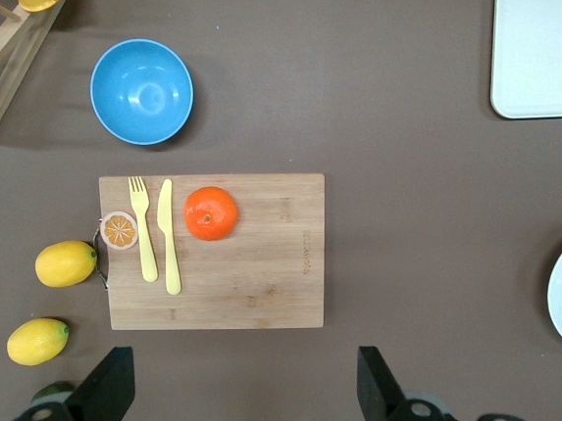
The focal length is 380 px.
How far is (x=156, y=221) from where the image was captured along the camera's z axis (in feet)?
1.828

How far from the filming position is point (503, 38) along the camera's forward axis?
551mm

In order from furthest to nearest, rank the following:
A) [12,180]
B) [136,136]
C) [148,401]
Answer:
[148,401], [12,180], [136,136]

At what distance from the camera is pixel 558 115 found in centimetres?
56.7

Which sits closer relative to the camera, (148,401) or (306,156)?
(306,156)

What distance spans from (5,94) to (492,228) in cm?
74.5

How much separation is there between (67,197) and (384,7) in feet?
1.779

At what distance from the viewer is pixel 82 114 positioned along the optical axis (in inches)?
21.52

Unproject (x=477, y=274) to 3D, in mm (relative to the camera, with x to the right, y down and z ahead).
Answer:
(307, 101, 599)

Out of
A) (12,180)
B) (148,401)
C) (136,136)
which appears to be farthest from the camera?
(148,401)

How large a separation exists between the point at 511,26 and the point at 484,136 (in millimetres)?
157

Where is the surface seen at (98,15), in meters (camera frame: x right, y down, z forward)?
(-0.259, -0.278, 0.529)

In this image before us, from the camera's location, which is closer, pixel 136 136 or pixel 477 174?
pixel 136 136

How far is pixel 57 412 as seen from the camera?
0.103m

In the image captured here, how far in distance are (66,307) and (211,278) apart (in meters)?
0.238

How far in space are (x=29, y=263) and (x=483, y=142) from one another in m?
0.714

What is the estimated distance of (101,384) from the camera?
0.121 meters

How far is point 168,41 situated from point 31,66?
0.201 m

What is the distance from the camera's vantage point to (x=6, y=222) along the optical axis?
56.4 cm

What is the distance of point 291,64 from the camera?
54.7 centimetres

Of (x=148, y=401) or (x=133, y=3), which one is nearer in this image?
(x=133, y=3)

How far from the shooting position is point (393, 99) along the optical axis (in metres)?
0.559

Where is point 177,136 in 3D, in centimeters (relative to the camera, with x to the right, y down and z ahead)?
(-15.3, -10.9, 55.6)
